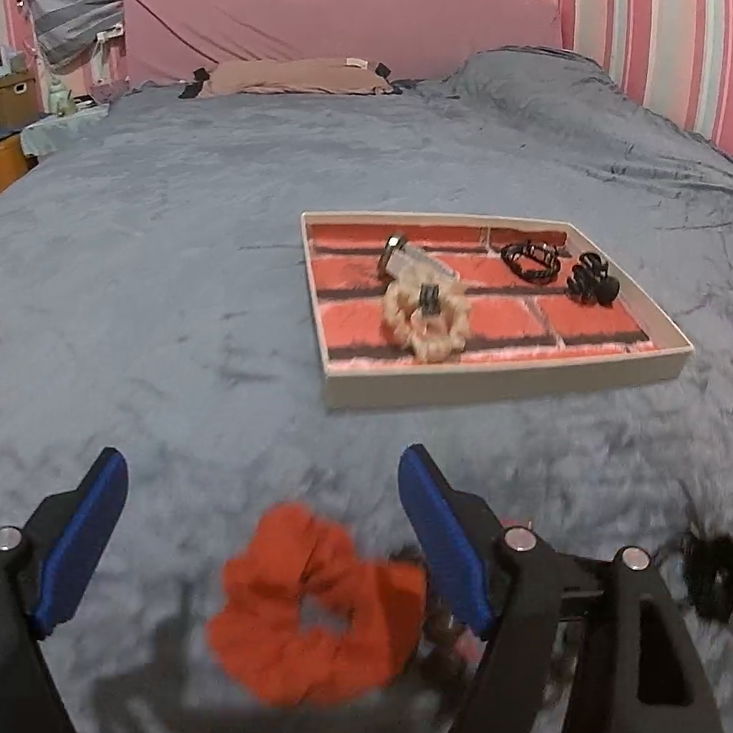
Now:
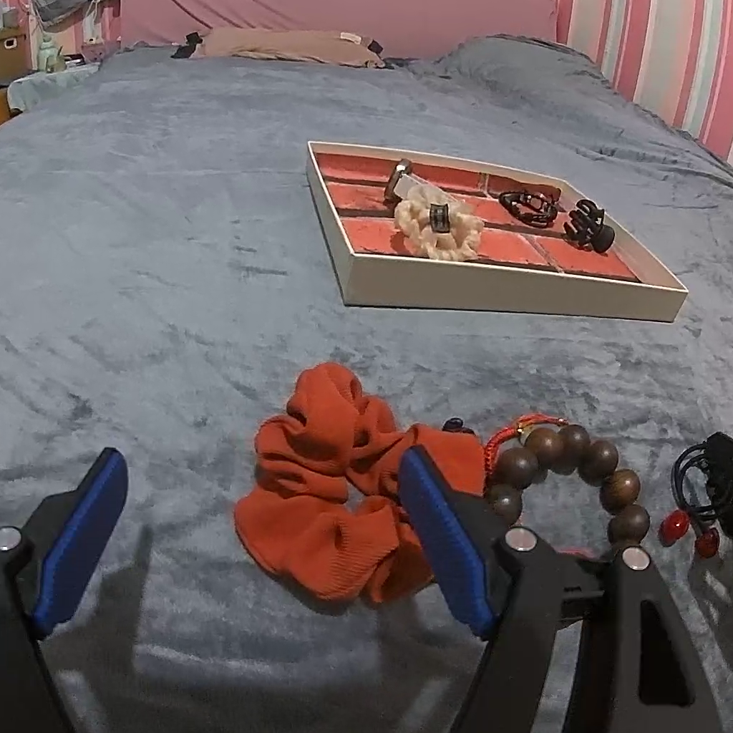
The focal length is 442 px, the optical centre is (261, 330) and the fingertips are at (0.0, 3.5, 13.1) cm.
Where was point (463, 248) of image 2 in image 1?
[451, 337]
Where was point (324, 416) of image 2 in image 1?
[275, 562]
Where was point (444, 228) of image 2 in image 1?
[434, 311]
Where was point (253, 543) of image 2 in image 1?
[220, 658]
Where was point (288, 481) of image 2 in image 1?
[251, 607]
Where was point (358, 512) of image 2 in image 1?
[309, 635]
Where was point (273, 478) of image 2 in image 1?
[239, 602]
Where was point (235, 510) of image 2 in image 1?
[209, 626]
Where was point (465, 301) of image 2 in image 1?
[450, 399]
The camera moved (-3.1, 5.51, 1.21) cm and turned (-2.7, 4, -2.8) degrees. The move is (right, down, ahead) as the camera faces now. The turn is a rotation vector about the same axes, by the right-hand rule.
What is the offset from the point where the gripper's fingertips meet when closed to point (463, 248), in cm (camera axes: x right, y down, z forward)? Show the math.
In image 1: (451, 337)
Lens distortion: too large to triangulate
Estimated depth ≈ 28.8 cm
Right of the camera ≈ 14.4 cm
Down from the camera ≈ -5.9 cm
From the fingertips = (right, down, depth) − fingertips = (14.4, -5.9, 28.8) − (0.0, 3.5, 13.1) = (14.4, -9.4, 15.7) cm
If I closed now, would that point be between the fingertips? no
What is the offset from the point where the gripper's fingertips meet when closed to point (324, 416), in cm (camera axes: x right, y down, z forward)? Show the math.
In image 1: (275, 562)
Lens distortion: too large to triangulate
Estimated depth ≈ 15.0 cm
Right of the camera = (x − centre x) × depth ÷ focal length = (324 − 261) × 15.0 ÷ 442 = 2.1 cm
Down from the camera = (y − centre y) × depth ÷ focal length = (416 − 330) × 15.0 ÷ 442 = 2.9 cm
From the fingertips = (right, down, depth) − fingertips = (2.1, 2.9, 15.0) − (0.0, 3.5, 13.1) = (2.1, -0.6, 1.9) cm
If I closed now, would that point be between the fingertips? no
